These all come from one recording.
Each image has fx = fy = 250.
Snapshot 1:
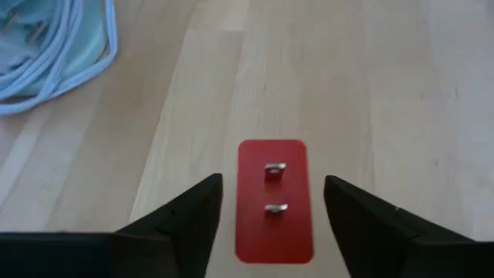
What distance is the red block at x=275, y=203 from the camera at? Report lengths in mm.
87 mm.
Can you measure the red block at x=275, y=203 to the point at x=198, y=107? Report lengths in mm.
105 mm.
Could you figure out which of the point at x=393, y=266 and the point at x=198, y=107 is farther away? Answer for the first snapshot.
The point at x=198, y=107.
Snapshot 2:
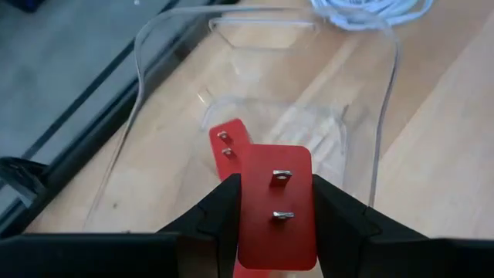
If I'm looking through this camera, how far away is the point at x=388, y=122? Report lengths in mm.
221 mm.
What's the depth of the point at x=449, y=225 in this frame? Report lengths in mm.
184 mm.
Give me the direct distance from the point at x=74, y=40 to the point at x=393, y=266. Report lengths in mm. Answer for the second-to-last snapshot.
222 mm.
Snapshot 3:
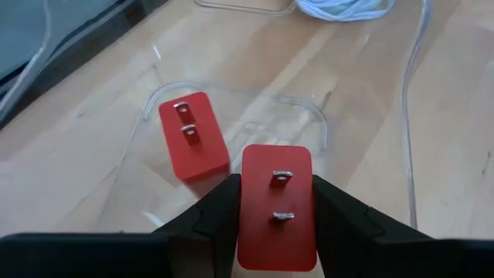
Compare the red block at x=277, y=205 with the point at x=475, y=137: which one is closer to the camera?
The red block at x=277, y=205.
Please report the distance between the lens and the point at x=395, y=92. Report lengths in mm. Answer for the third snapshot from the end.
169 mm.
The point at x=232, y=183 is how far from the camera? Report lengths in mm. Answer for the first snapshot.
149 mm.
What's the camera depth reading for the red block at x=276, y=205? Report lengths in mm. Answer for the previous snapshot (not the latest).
91 mm.
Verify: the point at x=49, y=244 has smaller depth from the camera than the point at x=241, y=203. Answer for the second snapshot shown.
Yep.
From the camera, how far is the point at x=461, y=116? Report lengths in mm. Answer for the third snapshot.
198 mm.
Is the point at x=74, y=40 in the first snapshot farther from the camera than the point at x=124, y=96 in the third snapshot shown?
Nope.
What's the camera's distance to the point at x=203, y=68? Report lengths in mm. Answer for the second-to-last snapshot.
290 mm.
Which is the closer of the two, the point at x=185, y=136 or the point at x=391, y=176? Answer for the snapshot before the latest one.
The point at x=391, y=176.
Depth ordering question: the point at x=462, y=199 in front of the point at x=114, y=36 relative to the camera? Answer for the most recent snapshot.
Yep.
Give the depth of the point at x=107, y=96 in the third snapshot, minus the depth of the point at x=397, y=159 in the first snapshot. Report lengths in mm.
56 mm.
